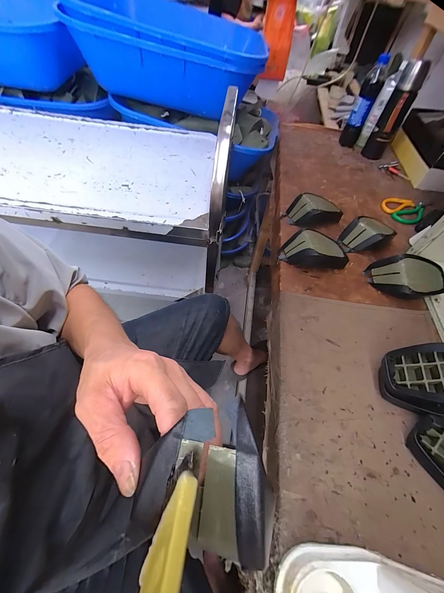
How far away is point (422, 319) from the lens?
0.46 metres

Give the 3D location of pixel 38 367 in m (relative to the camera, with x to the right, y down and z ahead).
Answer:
(-0.174, 0.067, 0.223)

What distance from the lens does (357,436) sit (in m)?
0.34

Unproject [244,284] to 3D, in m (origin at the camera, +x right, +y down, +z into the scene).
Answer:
(0.126, -0.068, 1.346)

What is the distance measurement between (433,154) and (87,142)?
3.694ft

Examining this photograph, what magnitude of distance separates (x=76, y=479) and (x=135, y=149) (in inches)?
29.89

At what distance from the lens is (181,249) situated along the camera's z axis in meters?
0.76

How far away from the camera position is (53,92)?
0.85 m

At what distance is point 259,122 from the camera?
875mm

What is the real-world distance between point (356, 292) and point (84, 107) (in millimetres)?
1056

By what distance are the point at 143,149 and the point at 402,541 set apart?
924 millimetres

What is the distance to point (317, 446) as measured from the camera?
1.060 feet

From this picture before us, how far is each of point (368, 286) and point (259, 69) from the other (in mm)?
714

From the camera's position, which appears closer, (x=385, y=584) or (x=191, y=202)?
(x=385, y=584)

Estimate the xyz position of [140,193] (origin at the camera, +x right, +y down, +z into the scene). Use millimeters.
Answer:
(-194, -246, 564)

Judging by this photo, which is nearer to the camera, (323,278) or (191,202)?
(323,278)

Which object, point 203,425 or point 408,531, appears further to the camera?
point 408,531

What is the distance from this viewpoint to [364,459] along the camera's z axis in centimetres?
32.0

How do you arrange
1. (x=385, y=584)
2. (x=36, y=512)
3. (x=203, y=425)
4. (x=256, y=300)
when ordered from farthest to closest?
(x=256, y=300) → (x=36, y=512) → (x=385, y=584) → (x=203, y=425)

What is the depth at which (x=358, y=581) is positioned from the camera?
0.738ft

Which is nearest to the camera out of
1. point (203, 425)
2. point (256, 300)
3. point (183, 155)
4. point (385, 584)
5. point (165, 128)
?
point (203, 425)

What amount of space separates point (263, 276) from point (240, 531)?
123.8 cm

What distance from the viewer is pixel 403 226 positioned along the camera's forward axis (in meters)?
0.61
